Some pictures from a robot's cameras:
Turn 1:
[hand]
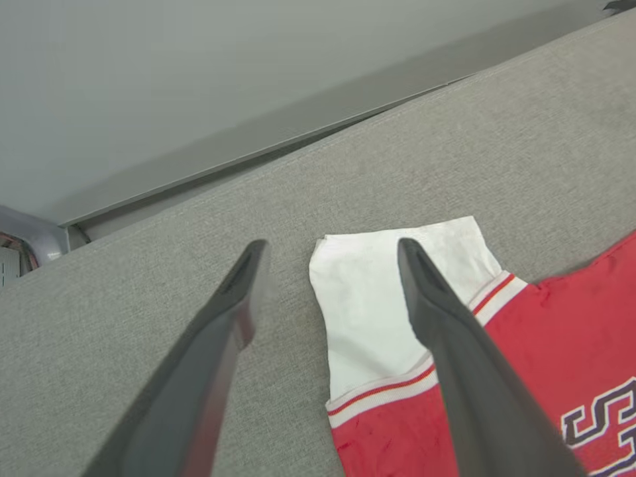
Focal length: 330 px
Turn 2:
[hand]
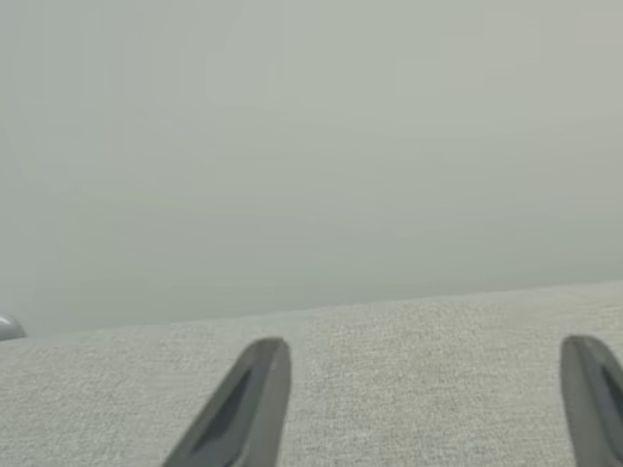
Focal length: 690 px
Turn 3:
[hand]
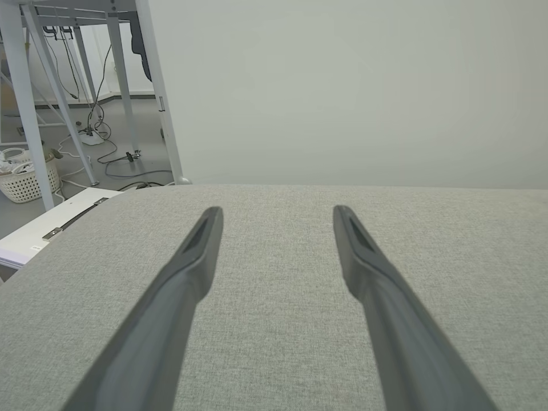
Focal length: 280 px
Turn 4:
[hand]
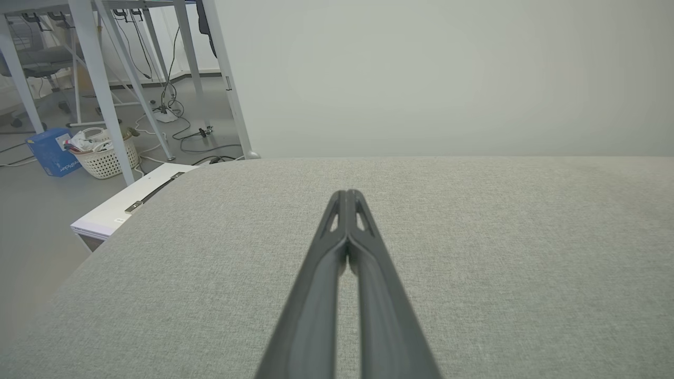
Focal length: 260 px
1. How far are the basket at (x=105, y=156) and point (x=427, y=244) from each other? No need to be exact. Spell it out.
one hundred forty-six centimetres
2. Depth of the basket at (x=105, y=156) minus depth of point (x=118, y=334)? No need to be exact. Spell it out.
ninety-three centimetres
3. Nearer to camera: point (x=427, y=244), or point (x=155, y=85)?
point (x=427, y=244)
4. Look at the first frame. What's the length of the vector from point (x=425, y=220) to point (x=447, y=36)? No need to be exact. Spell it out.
thirty-five centimetres
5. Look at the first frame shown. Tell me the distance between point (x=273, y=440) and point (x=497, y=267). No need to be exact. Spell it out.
twenty centimetres
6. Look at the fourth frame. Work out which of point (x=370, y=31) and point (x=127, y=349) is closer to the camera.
point (x=127, y=349)
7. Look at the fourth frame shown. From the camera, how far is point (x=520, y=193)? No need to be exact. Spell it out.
thirty-four centimetres
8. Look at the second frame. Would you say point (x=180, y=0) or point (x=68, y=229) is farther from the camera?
point (x=68, y=229)
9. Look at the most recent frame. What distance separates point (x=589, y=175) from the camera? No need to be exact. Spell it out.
thirty-eight centimetres
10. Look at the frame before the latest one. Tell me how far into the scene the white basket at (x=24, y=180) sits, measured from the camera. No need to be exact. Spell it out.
one hundred thirteen centimetres
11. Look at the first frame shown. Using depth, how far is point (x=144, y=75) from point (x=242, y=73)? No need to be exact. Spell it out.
eleven centimetres
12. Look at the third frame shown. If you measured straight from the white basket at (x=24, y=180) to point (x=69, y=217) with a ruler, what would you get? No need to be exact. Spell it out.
sixty-five centimetres
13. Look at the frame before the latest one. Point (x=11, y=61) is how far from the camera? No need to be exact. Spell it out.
seventy-five centimetres
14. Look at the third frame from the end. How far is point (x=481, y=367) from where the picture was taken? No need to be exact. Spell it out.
thirty-one centimetres
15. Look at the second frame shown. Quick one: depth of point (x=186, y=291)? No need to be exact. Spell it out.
sixty-six centimetres
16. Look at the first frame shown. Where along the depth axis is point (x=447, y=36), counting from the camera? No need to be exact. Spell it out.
forty-four centimetres
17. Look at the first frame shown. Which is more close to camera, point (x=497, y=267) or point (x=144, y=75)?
point (x=497, y=267)
